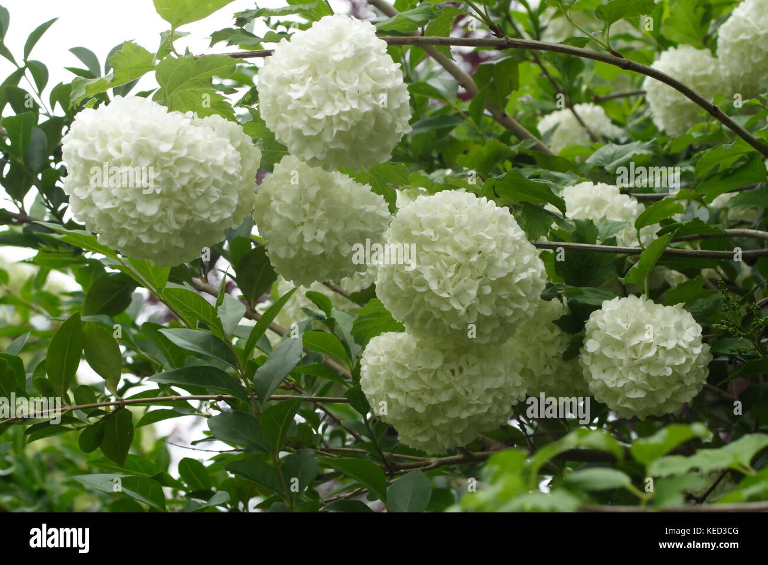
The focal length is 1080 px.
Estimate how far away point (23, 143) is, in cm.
84.0
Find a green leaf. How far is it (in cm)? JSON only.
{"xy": [202, 380], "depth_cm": 69.5}
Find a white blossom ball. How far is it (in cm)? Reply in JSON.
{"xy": [158, 178], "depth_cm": 61.9}
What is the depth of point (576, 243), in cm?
74.1
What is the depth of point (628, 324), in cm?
70.0
